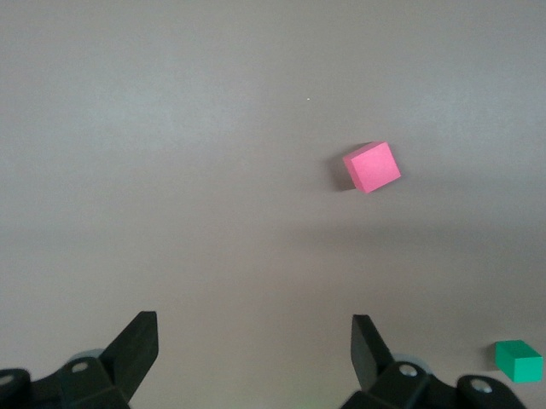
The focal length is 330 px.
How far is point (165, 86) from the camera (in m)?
0.534
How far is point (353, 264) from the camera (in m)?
0.595
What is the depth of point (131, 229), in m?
0.581
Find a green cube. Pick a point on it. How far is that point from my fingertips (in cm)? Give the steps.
Where the fingertips would meet: at (254, 333), depth ~ 16.4 cm
Green cube: at (516, 358), depth ~ 58.1 cm
Forward = object depth - fingertip depth = 58.1 - 16.4 = 41.7 cm
Right of the fingertips ~ 43.7 cm
Down from the fingertips ~ 20.4 cm
Distance = sqrt(forward**2 + right**2 + down**2) = sqrt(41.7**2 + 43.7**2 + 20.4**2) = 63.8 cm
